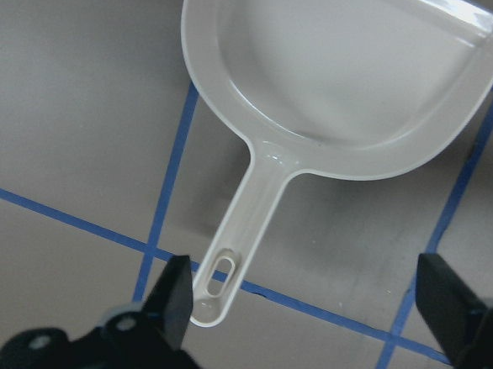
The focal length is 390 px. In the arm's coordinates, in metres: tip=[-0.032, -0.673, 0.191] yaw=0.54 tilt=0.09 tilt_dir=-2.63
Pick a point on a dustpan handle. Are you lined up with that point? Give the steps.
Dustpan handle: at (272, 169)
Where the gripper would land: (313, 168)
Error right in the picture ~ -0.028 m
Error up in the picture ~ 0.011 m
Picture right, in the arm's axes = (cos(yaw), sin(yaw)) = (cos(0.54), sin(0.54)) = (0.858, 0.514)
Picture up, in the arm's axes = (-sin(yaw), cos(yaw)) = (-0.514, 0.858)
Move = error right * picture right + error up * picture up = -0.028 * (0.858, 0.514) + 0.011 * (-0.514, 0.858) = (-0.030, -0.005) m
Target = tip + move = (-0.032, -0.673) + (-0.030, -0.005) = (-0.062, -0.678) m
Distance to move = sqrt((-0.030)**2 + (-0.005)**2) = 0.030 m
Lined up (within 0.02 m)? 0.030 >= 0.02, so no
